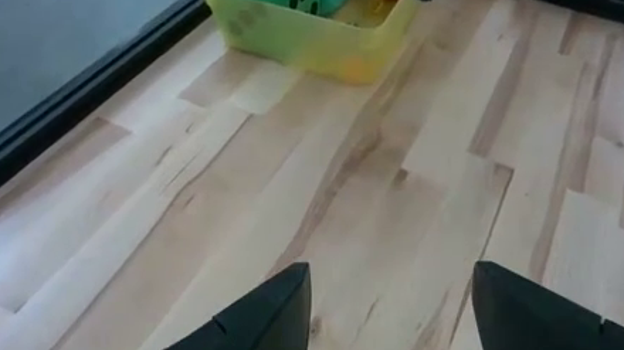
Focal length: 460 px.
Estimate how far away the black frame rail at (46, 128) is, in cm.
39.1
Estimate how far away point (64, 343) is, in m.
0.287
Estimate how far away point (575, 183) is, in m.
0.379
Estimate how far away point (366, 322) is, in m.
0.302
